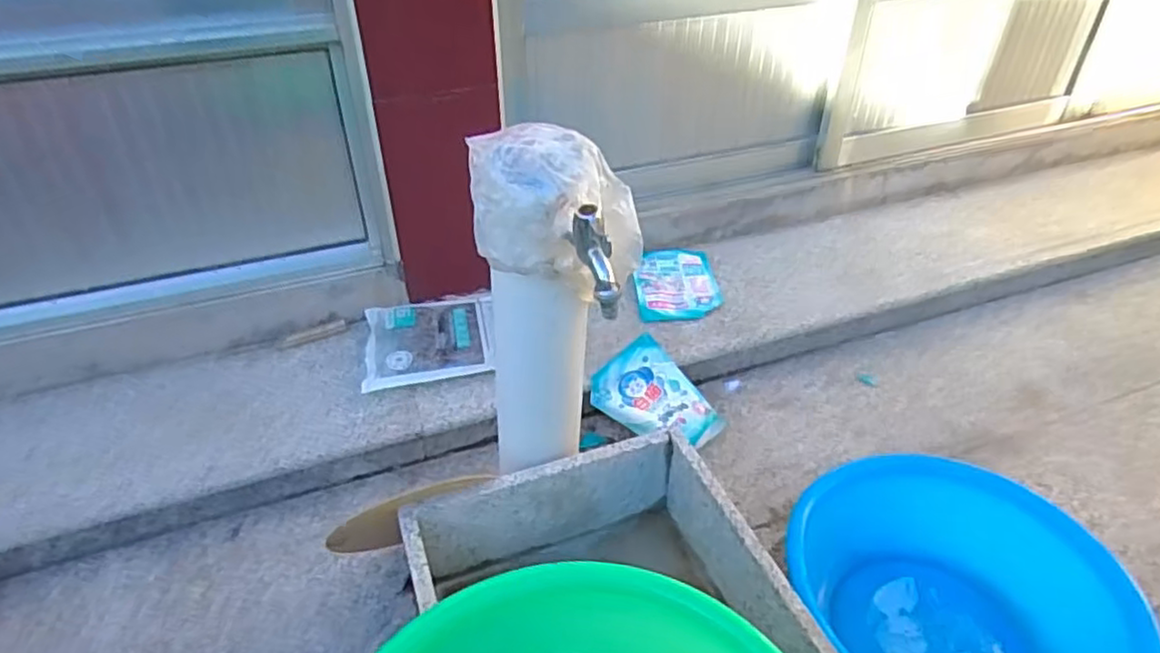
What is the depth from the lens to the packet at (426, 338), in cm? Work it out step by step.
Edge pixels: (364, 351), (492, 335)
Physical size across the line of sight ≈ 21.5 cm
Apparent size = √((492 − 364)² + (351 − 335)²) = 129 px
Focal length ≈ 700 px
Distance = focal length × physical size / apparent size = 700 × 21.5 / 129 = 116.7 cm
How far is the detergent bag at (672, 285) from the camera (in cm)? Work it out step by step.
Edge pixels: (634, 285), (719, 286)
Physical size across the line of sight ≈ 16.2 cm
Apparent size = √((719 − 634)² + (286 − 285)²) = 85 px
Distance = focal length × physical size / apparent size = 700 × 16.2 / 85 = 133.4 cm
